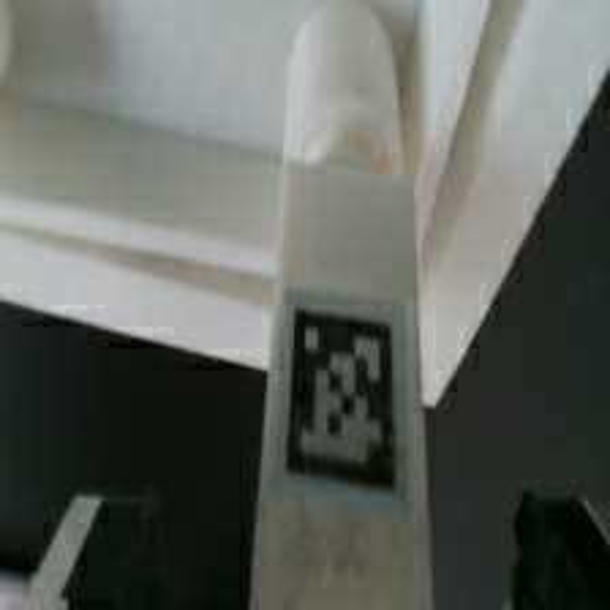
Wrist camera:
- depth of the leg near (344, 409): 8 cm.
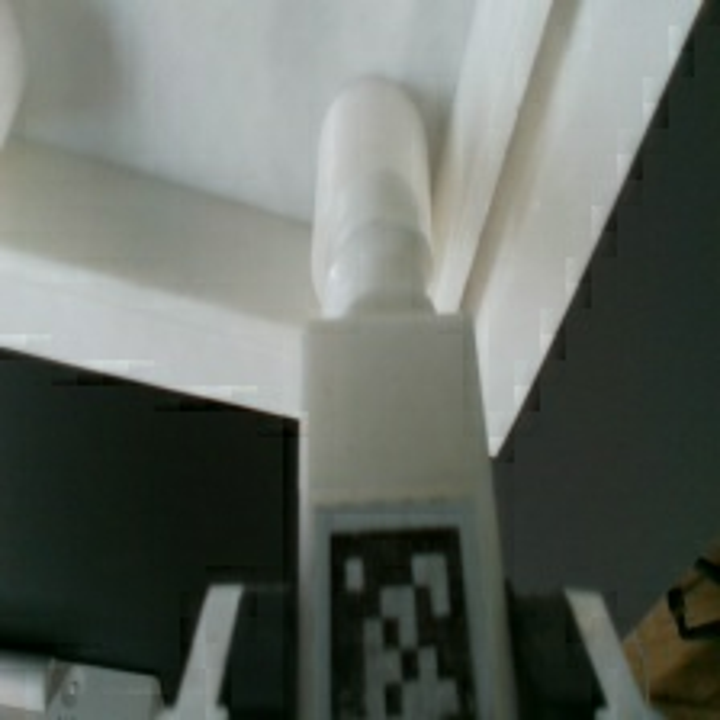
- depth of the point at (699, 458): 22 cm.
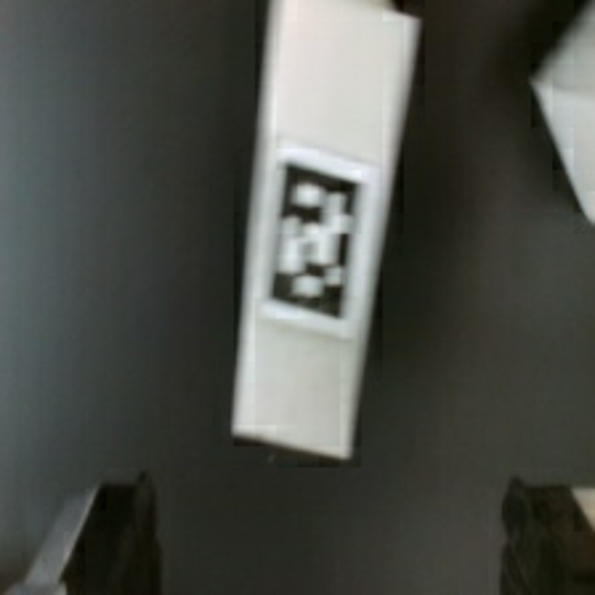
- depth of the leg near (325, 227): 10 cm.
